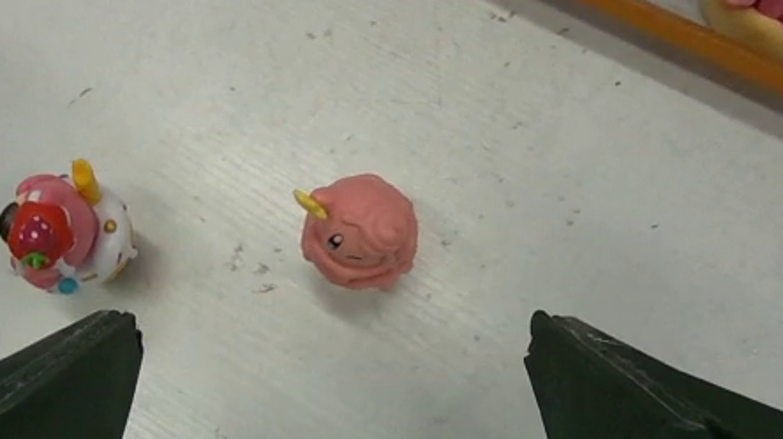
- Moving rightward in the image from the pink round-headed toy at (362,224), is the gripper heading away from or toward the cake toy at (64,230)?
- Away from.
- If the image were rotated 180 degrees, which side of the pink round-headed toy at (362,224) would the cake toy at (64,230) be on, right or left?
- Right.
